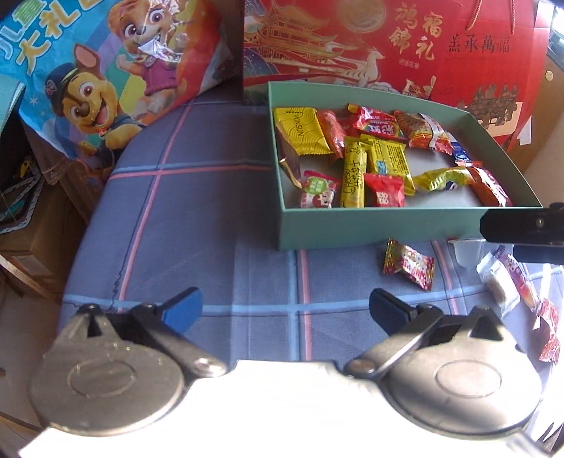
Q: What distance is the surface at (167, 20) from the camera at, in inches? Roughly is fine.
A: Roughly 10 in from the viewpoint.
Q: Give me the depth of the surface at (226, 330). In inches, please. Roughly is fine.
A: Its depth is about 8 in.
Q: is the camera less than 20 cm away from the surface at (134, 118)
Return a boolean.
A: False
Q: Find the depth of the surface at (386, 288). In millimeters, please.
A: It's roughly 222 mm from the lens.
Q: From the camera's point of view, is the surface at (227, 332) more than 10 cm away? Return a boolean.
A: True
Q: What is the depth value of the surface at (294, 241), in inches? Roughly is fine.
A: 9 in.
